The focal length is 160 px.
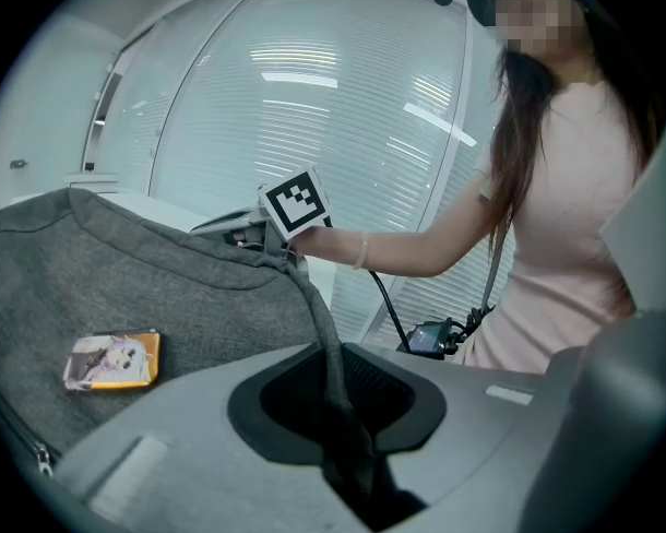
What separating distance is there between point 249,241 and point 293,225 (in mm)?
65

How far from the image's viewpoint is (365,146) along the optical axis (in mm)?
404

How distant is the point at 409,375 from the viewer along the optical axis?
0.062m

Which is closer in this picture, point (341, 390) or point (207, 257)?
point (341, 390)

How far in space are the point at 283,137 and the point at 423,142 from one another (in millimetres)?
419

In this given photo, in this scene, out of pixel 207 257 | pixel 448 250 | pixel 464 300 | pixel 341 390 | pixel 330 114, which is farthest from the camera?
pixel 464 300

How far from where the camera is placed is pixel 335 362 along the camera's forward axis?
0.333 feet

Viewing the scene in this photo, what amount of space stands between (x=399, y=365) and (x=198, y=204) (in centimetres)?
72.5

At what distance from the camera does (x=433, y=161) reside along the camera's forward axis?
1.294 feet

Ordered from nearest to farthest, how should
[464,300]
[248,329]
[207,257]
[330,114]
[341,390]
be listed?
[341,390] → [248,329] → [207,257] → [330,114] → [464,300]

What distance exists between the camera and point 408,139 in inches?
15.13

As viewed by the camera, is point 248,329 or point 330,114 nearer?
point 248,329

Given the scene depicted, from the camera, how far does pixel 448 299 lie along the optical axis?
51.2cm

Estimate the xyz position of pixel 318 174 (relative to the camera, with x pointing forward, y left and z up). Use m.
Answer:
(0.436, 0.043, 0.267)

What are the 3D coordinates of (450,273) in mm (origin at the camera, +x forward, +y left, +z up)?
(485, -394, -25)

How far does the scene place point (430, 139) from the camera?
0.376 meters

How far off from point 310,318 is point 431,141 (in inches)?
22.79

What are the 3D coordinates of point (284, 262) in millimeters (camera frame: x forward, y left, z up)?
(171, 52, 4)

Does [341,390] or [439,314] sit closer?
[341,390]

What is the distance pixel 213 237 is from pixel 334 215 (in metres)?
0.347

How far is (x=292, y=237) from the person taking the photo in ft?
0.613

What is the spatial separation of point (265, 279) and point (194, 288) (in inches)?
2.69

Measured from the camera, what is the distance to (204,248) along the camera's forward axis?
0.507ft
